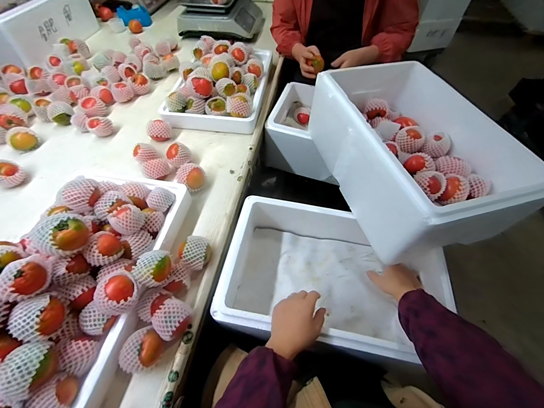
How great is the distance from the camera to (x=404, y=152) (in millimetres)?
614

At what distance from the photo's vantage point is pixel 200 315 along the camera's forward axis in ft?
1.526

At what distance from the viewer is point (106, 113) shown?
823mm

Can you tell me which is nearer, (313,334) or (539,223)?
(313,334)

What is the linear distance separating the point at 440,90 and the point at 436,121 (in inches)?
2.92

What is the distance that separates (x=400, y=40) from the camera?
90.4cm

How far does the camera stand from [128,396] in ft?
1.334

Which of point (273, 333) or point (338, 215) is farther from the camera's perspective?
point (338, 215)

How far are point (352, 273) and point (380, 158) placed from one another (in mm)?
310

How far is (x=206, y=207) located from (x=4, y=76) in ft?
3.191

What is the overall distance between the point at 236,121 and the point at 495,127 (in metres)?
0.619

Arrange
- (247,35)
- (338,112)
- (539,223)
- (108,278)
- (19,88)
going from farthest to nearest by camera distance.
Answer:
(539,223) → (247,35) → (19,88) → (338,112) → (108,278)

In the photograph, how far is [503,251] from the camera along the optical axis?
138.7 centimetres

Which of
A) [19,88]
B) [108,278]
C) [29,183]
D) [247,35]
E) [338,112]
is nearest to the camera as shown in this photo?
[108,278]

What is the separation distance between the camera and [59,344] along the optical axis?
385mm

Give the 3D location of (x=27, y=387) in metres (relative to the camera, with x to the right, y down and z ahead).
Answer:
(-0.334, 0.251, 0.333)

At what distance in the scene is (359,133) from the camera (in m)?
0.496

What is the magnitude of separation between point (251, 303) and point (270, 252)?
0.140 m

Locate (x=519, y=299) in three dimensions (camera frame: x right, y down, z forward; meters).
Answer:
(1.279, 0.494, 1.256)

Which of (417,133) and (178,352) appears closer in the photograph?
(178,352)

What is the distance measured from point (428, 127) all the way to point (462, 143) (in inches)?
4.14

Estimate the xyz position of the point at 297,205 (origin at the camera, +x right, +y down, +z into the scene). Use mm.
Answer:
(63, 3, 614)

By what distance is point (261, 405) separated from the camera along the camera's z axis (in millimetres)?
323
